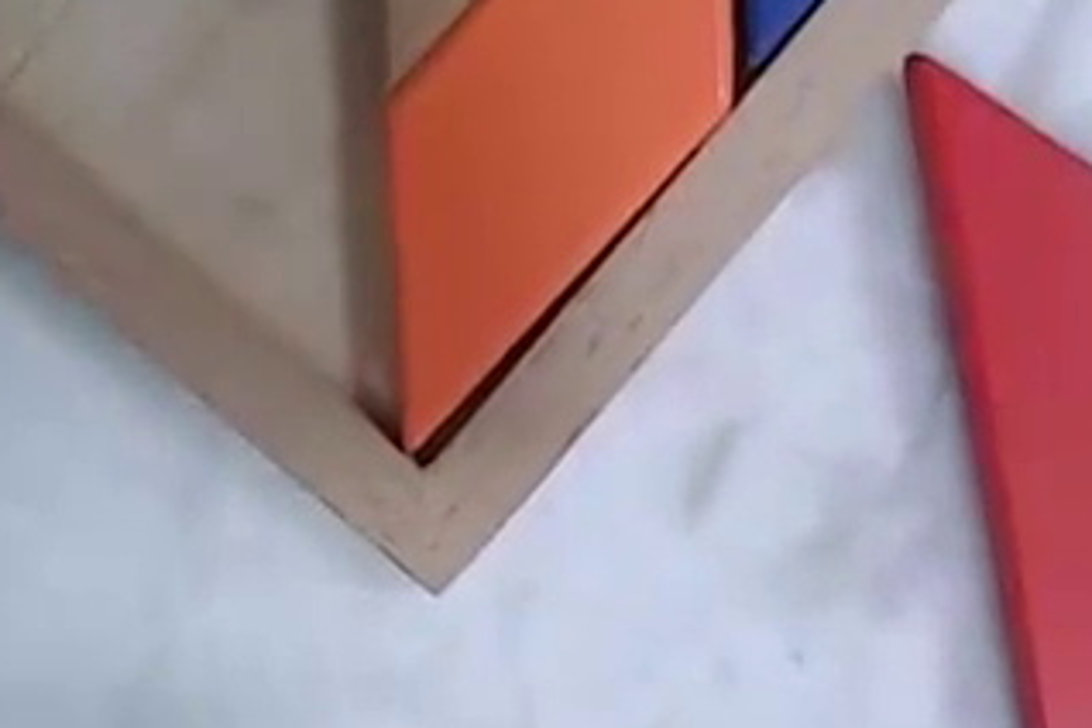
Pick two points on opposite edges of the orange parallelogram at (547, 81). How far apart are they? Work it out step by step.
Physical size ≈ 2.5 cm
Opposite edges: (469, 11), (661, 183)
Size in the image = √((661 - 469)² + (183 - 11)²) = 258 px
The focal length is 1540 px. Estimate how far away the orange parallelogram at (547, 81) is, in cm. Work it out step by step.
Depth = focal length · physical size / size in the image = 1540 · 2.5 / 258 = 14.9 cm
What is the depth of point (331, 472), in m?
0.164
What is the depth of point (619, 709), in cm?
17.8
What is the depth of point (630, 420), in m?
0.172
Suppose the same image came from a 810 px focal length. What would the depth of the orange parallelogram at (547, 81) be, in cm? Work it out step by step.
Depth = focal length · physical size / size in the image = 810 · 2.5 / 258 = 7.8 cm
